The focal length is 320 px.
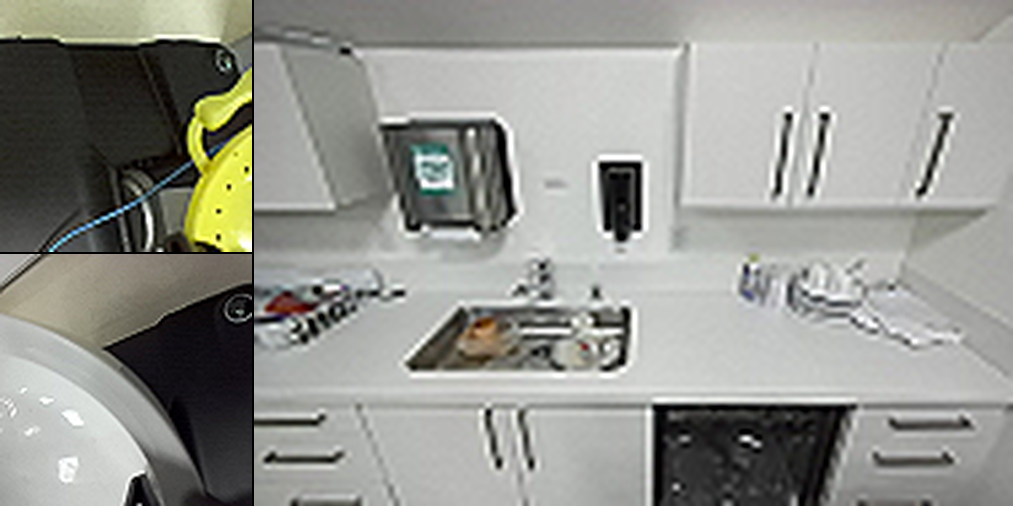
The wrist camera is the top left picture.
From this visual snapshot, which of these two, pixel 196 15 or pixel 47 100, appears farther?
pixel 196 15

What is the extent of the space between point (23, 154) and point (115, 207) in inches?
5.73

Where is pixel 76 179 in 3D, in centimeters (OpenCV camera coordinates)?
(-7.0, 7.5, 46.3)

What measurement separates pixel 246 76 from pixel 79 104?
36.7cm

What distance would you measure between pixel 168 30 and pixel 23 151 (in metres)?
0.742

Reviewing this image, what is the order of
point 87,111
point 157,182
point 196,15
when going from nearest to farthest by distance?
point 157,182
point 87,111
point 196,15

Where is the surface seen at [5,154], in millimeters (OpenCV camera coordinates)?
(-162, 38, 439)

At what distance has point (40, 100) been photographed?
0.476 metres

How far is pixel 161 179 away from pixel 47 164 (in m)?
0.159

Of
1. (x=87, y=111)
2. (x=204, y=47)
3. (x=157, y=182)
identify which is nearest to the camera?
(x=157, y=182)

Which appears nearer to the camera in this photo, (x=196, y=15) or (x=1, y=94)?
(x=1, y=94)

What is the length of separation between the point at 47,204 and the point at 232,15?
1.071m

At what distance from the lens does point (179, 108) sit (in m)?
0.612

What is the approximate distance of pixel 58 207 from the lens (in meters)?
0.444

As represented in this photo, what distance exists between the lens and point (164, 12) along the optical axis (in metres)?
1.042

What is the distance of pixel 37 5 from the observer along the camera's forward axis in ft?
2.713

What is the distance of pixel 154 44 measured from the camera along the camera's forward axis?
64.6cm

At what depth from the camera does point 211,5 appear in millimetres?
1164

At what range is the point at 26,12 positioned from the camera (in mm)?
810

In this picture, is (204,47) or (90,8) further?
(90,8)

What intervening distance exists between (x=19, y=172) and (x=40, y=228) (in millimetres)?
80

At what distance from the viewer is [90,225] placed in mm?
453

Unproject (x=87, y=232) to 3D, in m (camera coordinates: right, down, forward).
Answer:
(-0.053, 0.145, 0.450)
